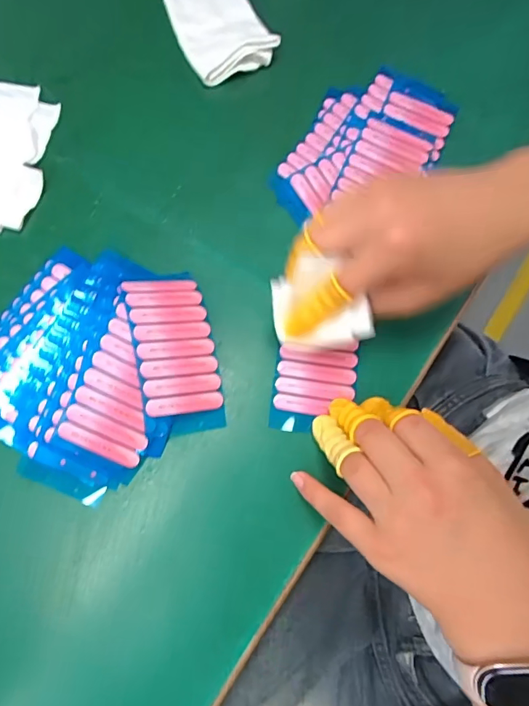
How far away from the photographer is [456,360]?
0.473 meters

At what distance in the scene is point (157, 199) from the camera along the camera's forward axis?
344 mm

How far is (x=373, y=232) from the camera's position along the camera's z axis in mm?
258

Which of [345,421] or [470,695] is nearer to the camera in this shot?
[470,695]

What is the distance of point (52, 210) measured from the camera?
1.059 ft

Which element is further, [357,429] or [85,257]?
[85,257]

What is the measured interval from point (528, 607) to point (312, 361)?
0.174m

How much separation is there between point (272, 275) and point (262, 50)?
0.181 meters

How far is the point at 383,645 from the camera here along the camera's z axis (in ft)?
1.217

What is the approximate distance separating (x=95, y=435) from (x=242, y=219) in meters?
0.193

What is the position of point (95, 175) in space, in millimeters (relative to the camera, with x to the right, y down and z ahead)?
(-130, -131, 346)

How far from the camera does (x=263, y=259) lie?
33.9 centimetres

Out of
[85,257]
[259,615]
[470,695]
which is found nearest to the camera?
[470,695]

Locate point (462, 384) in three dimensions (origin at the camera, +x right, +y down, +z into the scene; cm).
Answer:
(18.2, 3.5, 46.7)

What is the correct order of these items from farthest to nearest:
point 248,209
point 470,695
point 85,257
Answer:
point 248,209, point 85,257, point 470,695

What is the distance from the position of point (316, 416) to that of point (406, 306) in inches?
3.29

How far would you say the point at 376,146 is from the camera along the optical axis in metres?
0.379

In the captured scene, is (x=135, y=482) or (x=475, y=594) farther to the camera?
(x=135, y=482)

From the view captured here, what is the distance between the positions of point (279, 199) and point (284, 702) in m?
0.392

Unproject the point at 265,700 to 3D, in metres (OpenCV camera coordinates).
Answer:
(0.002, 0.280, 0.329)

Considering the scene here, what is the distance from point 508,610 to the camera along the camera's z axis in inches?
8.67

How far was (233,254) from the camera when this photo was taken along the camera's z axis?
33.7 centimetres

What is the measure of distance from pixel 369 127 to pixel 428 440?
249 millimetres
